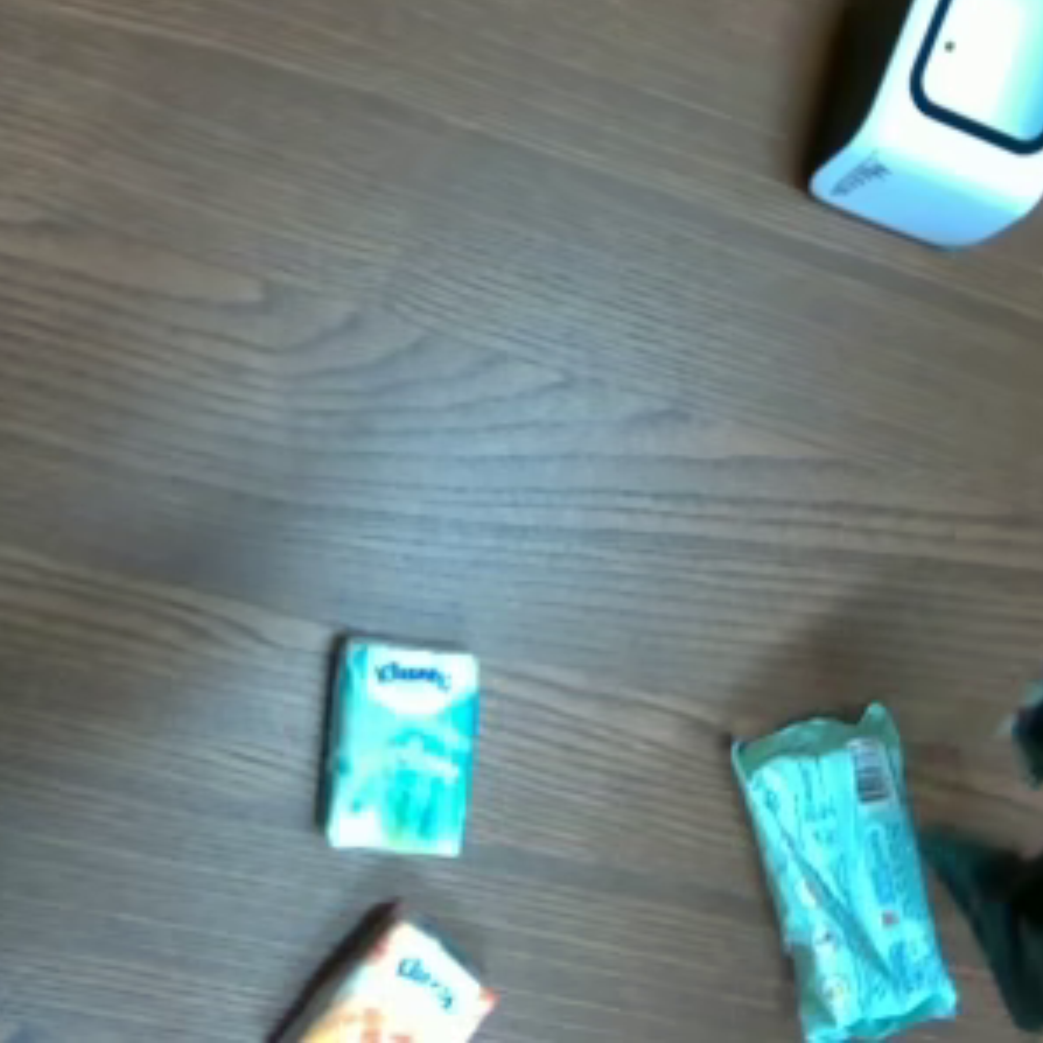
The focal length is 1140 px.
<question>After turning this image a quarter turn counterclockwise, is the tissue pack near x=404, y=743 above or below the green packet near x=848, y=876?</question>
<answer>below</answer>
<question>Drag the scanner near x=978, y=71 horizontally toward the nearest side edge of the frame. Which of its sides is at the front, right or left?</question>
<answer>right</answer>
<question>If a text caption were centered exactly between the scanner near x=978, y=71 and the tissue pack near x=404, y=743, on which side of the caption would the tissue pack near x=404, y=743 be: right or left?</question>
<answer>left</answer>
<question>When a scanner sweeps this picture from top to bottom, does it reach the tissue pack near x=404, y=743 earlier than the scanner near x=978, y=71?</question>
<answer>no</answer>
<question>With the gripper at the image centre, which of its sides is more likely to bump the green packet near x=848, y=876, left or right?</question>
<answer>right</answer>
